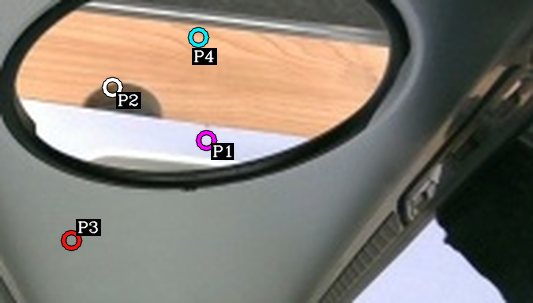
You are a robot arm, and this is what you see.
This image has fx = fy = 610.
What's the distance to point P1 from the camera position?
The depth is 332 millimeters.
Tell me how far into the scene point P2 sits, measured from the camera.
Roughly 364 millimeters.
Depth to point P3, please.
It's 94 millimeters away.
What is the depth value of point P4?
Maybe 401 millimeters.
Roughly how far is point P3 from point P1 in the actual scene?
Roughly 240 millimeters in a straight line.
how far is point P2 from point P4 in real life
~72 millimeters
